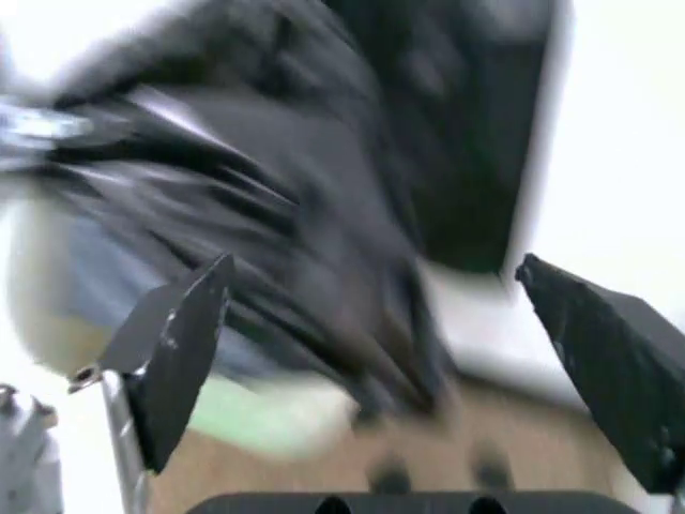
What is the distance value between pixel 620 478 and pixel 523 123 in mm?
427

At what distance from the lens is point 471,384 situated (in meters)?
0.60

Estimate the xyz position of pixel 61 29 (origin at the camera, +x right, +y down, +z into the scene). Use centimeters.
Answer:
(-45.4, -28.3, 56.7)

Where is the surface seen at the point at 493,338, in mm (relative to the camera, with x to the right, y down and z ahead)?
(259, 99, 572)

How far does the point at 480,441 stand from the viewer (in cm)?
54.1

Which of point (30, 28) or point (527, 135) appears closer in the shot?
point (527, 135)

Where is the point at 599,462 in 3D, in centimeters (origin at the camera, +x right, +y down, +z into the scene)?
(39.4, 22.9, 51.4)

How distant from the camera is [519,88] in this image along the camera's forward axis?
1.148 feet

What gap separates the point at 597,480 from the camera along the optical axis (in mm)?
497

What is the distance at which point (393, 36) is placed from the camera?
384mm

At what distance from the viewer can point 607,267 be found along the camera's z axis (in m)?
0.47

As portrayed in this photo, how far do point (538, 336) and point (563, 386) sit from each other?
0.298 feet

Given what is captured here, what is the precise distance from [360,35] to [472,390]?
464 millimetres

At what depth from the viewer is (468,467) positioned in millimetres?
516

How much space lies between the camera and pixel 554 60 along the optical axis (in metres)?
0.39

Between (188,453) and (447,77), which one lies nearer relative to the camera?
(447,77)

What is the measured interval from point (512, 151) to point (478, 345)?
293mm

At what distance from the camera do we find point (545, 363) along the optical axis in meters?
0.56

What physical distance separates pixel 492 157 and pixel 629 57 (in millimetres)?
164

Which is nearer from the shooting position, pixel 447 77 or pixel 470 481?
pixel 447 77

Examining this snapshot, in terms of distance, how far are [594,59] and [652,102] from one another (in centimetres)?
7.3
